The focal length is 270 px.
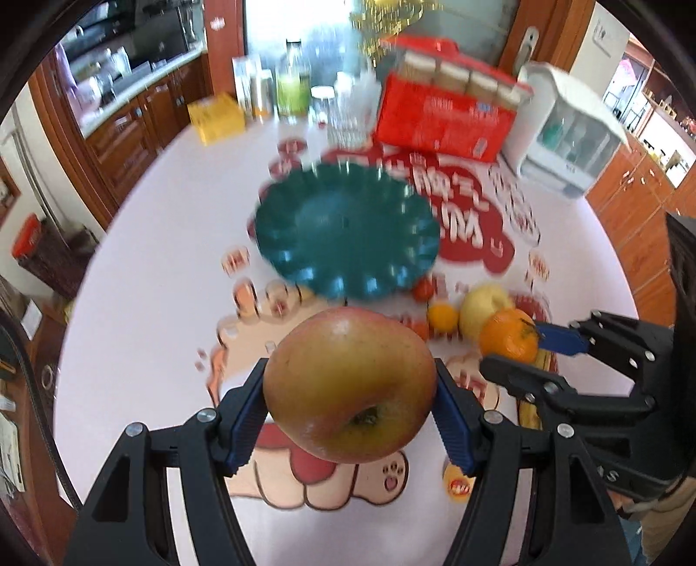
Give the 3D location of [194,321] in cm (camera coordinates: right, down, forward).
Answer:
(-17.4, 3.0, 27.1)

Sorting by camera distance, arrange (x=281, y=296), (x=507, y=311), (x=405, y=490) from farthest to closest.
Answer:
(x=281, y=296) → (x=405, y=490) → (x=507, y=311)

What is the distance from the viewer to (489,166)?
0.49 m

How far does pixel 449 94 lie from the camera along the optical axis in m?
0.34

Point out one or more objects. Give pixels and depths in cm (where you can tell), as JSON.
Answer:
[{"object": "empty teal scalloped plate", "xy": [305, 227], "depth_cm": 33.7}, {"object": "banana", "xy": [529, 414], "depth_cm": 23.1}, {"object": "white container", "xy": [566, 131]}, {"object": "large red-yellow apple", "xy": [350, 383], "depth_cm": 7.2}]

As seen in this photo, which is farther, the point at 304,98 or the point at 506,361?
the point at 304,98

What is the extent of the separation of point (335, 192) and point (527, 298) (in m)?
0.33

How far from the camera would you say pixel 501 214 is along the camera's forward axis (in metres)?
0.41

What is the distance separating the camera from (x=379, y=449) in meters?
0.08

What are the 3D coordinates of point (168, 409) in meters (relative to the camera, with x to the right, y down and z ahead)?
(-0.192, 0.123, 0.222)

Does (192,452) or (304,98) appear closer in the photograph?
(192,452)

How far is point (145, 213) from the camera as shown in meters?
0.34

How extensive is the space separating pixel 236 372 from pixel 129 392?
148 mm

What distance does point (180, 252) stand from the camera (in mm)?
311

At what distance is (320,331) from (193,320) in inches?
10.08

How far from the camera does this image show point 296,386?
0.07 m

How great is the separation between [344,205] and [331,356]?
32.0cm

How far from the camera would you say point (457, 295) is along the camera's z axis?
1.057ft
